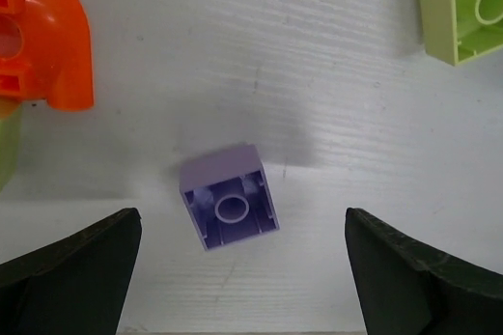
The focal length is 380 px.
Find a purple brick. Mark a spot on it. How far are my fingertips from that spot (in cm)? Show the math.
Where the fingertips would meet: at (239, 216), depth ≈ 14.9 cm
Purple brick: at (223, 184), depth ≈ 14.5 cm
Ahead = object depth − fingertip depth = 14.5 − 14.9 = -0.4 cm
Right of the fingertips ≈ -0.6 cm
Down from the fingertips ≈ -1.3 cm
Straight-line distance = √(ahead² + right² + down²) = √((-0.4)² + (-0.6)² + (-1.3)²) = 1.5 cm
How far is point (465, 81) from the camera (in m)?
0.16
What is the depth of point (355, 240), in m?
0.13
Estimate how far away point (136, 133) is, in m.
0.15
